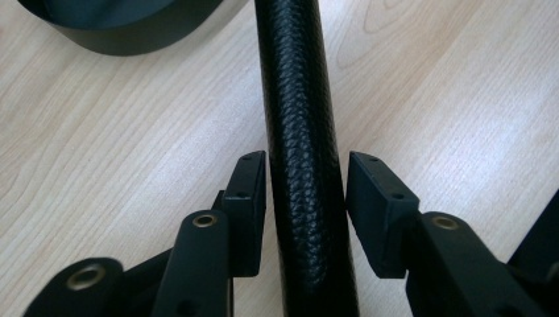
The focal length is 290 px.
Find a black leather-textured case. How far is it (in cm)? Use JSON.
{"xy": [311, 219], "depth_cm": 8.6}
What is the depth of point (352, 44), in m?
0.183
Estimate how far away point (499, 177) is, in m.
0.161
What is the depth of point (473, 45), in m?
0.174
